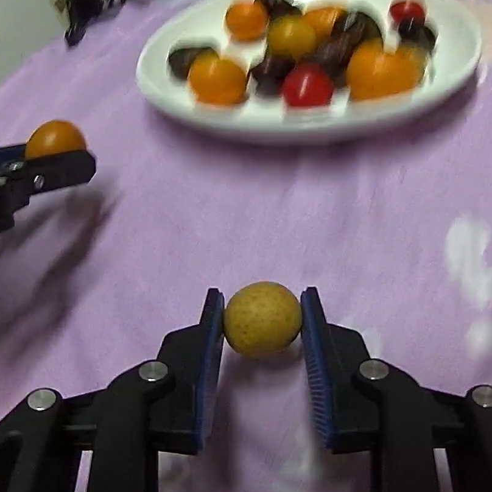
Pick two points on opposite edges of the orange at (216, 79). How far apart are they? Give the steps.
Actual size ≈ 3.8 cm
Edge pixels: (188, 75), (247, 84)
Apparent size = √((247 - 188)² + (84 - 75)²) = 60 px
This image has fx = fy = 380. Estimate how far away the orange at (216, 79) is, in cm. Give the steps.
Distance = focal length · actual size / apparent size = 380 · 3.8 / 60 = 24.1 cm
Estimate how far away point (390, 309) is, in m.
0.141
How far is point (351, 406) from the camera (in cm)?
6.9
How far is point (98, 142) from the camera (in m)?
0.262
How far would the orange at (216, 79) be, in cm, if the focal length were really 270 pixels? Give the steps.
Distance = focal length · actual size / apparent size = 270 · 3.8 / 60 = 17.1 cm
